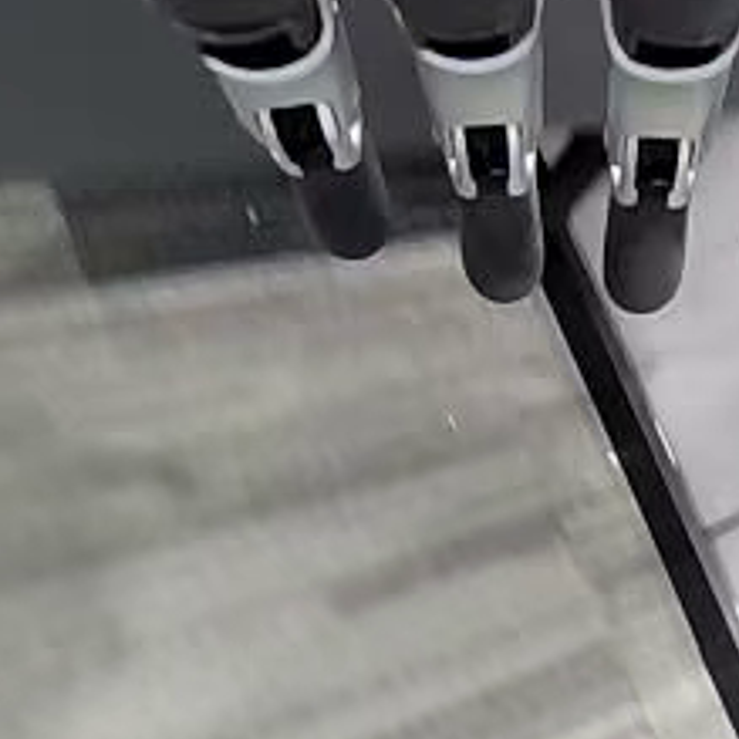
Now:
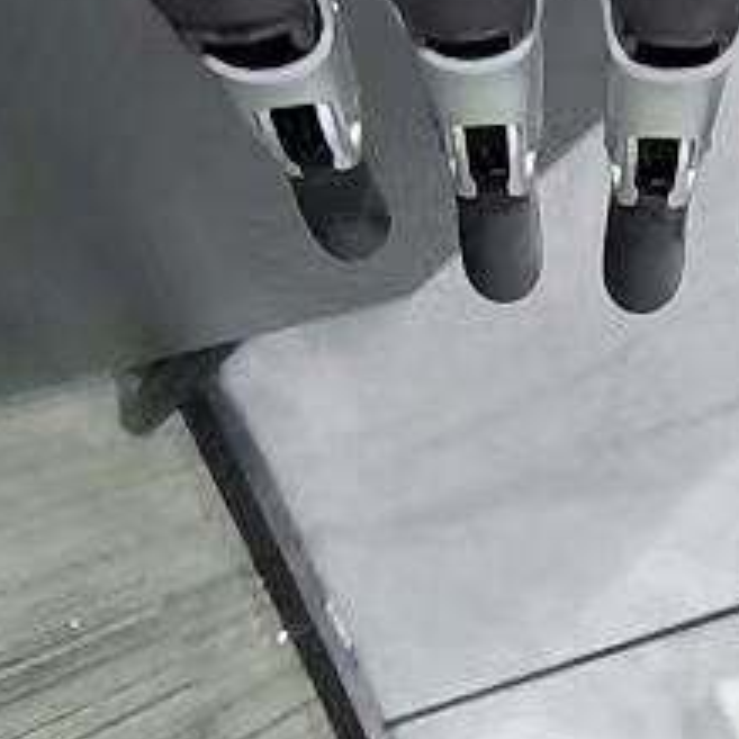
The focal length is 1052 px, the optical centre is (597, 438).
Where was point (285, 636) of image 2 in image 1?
[614, 457]
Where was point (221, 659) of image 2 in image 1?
[563, 469]
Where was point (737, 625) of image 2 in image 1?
out of view
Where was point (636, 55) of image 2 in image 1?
on the gripper
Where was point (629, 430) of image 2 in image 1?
out of view
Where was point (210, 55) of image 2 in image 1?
on the gripper
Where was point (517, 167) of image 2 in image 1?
on the gripper
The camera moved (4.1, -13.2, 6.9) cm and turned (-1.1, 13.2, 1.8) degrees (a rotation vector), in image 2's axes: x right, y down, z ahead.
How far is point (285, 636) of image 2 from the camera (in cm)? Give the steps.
Match in image 1: (614, 457)
Lens distortion: small
Corrected for the turn = (614, 457) rotated by (1.1, -13.2, -1.8) degrees = (368, 440)
Disparity in y = 440 - 636 = -196 px
Pixels from centre = 440 - 438 = 2 px
Depth = (focal length * move down - pixels from centre * move ahead) / disparity = (1052 * (-13.2) - 2 * 6.9) / (-196) = (-13886.4 - 13.8) / (-196) = -13900.2 / (-196) = 70.9 cm
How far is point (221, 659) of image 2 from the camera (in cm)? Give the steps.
Match in image 1: (563, 469)
Lens distortion: small
Corrected for the turn = (563, 469) rotated by (1.1, -13.2, -1.8) degrees = (315, 454)
Disparity in y = 454 - 659 = -205 px
Pixels from centre = 454 - 438 = 16 px
Depth = (focal length * move down - pixels from centre * move ahead) / disparity = (1052 * (-13.2) - 16 * 6.9) / (-205) = (-13886.4 - 110.4) / (-205) = -13996.8 / (-205) = 68.3 cm
